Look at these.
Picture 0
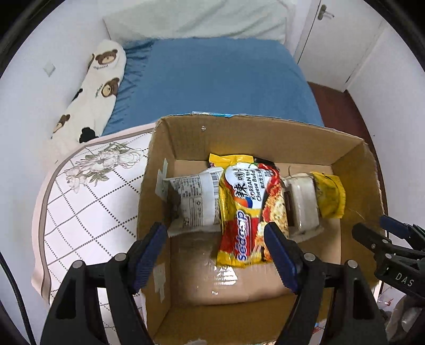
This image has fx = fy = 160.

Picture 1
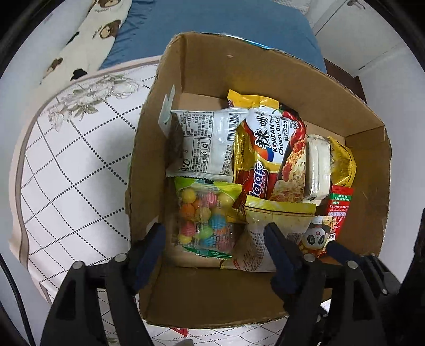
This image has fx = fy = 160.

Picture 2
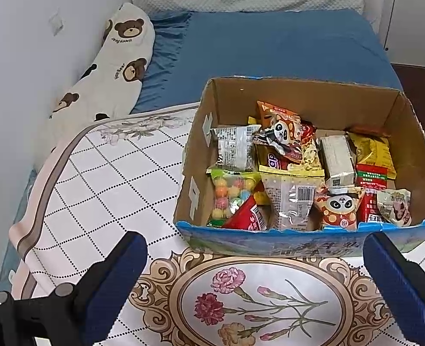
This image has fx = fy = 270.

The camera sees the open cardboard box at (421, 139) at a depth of 30.5 centimetres.
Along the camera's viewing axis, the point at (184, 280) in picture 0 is 20.6 centimetres out.
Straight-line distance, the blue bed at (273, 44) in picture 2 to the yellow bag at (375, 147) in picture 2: 98.6 centimetres.
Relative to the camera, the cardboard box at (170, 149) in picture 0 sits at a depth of 22.6 centimetres.
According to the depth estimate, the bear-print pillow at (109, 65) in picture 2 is 116.4 centimetres from the camera.
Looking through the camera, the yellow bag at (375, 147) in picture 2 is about 36.5 centimetres away.
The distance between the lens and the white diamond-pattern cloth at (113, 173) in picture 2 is 44.2 centimetres.
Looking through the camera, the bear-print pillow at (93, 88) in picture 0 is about 67.5 centimetres away.
